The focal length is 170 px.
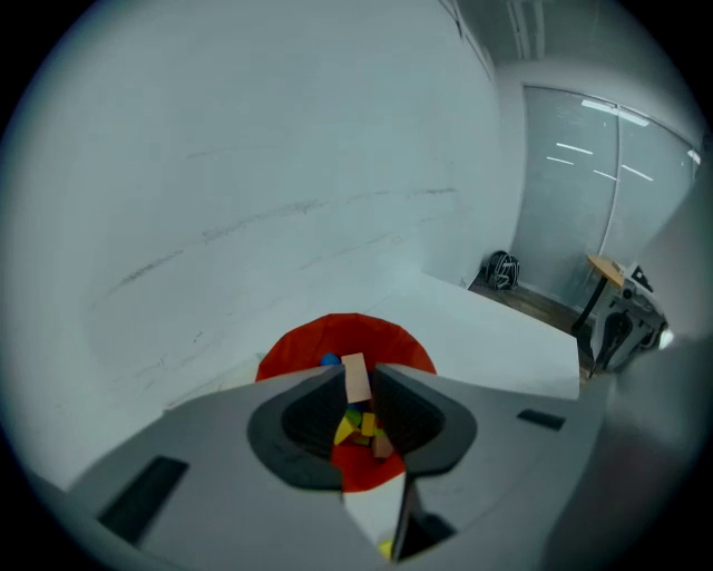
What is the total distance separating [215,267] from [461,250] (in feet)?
3.81

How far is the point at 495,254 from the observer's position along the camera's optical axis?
5.447 feet

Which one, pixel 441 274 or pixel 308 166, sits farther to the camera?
pixel 441 274

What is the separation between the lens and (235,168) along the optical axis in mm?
166

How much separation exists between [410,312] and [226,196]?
1.584 ft

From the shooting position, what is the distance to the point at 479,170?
2.513ft

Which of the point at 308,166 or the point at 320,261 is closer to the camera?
the point at 308,166

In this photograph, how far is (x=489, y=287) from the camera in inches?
68.41

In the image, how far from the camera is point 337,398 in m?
0.10

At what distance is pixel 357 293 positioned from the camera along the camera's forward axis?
1.428 feet

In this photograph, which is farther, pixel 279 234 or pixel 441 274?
pixel 441 274

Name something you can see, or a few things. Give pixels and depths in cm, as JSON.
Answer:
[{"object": "tan block", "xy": [357, 385], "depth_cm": 18.7}, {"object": "container", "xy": [333, 335], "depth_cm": 21.5}]

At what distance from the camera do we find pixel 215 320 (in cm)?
21.7

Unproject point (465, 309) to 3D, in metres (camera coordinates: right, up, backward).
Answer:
(0.320, -0.072, -0.455)

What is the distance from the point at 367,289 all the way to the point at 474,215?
96.6 cm

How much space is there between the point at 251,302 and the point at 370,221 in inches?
11.79

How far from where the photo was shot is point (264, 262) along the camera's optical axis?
247mm

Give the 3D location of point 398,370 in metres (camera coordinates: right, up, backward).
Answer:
(0.024, -0.053, -0.096)
